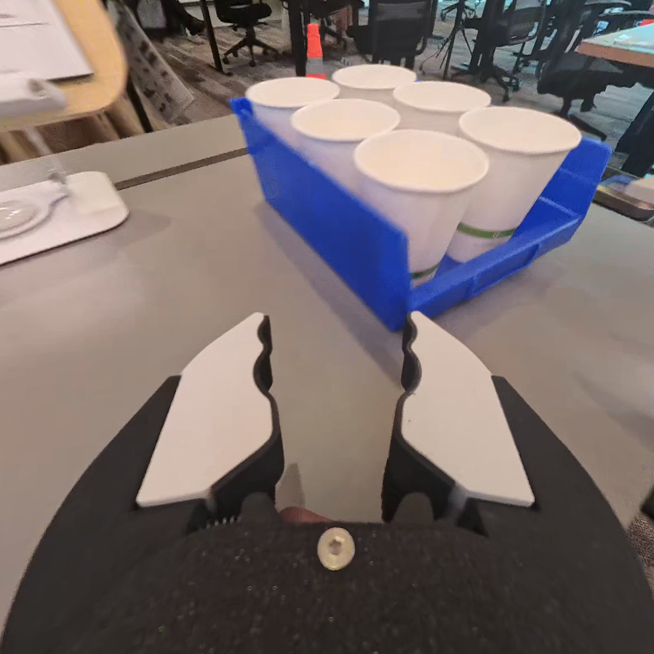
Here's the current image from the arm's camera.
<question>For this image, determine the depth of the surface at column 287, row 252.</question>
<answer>Somewhere near 328 mm.</answer>
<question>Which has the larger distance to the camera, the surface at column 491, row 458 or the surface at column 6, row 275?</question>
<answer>The surface at column 6, row 275, I'd say.</answer>
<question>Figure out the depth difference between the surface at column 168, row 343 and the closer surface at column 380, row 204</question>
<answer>The surface at column 168, row 343 sits 54 mm further back.</answer>
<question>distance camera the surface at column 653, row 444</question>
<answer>The depth is 187 mm.</answer>
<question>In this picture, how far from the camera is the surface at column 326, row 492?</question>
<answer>Looks like 179 mm.</answer>
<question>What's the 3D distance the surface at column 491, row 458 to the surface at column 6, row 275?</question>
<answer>Straight line: 441 mm.</answer>
